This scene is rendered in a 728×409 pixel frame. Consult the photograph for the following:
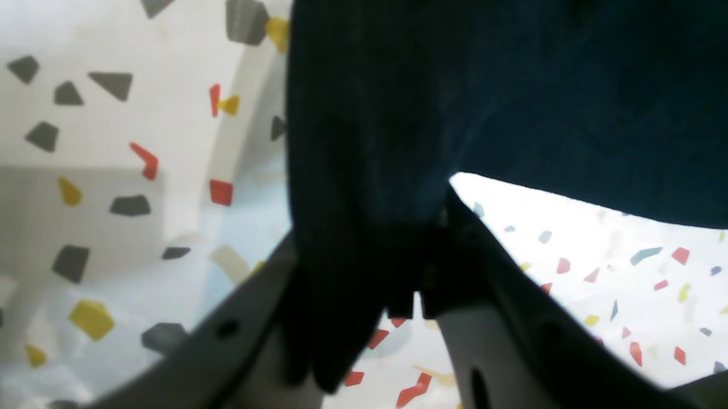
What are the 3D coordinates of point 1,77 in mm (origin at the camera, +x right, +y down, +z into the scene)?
(-96, -34, 113)

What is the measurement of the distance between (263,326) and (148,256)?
0.088 meters

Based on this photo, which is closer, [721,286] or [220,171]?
[220,171]

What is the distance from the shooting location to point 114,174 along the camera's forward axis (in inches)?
4.99

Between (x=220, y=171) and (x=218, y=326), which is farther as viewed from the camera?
(x=220, y=171)

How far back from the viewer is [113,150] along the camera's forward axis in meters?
0.125

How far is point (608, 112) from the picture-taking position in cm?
15.2

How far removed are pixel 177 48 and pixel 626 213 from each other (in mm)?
189

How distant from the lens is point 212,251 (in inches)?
5.50

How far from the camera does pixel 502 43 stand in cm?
13.2

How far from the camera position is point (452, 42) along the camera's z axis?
128 mm

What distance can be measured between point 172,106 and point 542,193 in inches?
5.44

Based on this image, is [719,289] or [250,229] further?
[719,289]

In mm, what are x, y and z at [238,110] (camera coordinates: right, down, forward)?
(-39, -30, 129)

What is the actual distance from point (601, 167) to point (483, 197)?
0.179ft

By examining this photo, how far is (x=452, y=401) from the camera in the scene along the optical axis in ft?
0.604

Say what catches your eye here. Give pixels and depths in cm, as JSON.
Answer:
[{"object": "dark t-shirt", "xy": [543, 73], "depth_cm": 14.1}]

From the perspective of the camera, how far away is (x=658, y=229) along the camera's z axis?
0.639 ft
